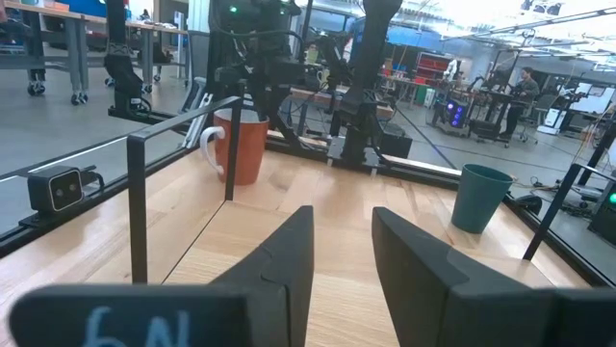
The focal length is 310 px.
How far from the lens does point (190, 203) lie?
45.3 cm

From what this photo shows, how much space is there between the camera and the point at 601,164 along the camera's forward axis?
11.685ft

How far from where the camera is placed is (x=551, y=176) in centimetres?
389.4

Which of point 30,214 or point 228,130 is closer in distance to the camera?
point 30,214

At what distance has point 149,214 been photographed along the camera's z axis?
405mm

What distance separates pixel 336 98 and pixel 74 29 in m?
3.370

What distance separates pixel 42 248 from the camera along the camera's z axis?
318 millimetres

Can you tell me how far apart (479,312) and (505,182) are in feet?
1.778

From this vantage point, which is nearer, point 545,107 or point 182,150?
point 182,150

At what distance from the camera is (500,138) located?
4622mm

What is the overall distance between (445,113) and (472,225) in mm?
4624

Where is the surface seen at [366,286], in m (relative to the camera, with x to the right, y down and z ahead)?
(0.058, 0.111, 0.308)

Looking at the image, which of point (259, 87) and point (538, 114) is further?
point (538, 114)

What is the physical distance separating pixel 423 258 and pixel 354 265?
28.2cm

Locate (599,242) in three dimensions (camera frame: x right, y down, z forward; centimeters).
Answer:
(263.2, 61.8, 279.7)

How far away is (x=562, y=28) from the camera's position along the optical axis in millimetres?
4117

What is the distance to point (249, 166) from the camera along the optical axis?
543mm

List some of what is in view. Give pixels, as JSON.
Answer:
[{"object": "orange-brown mug", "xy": [241, 145]}]
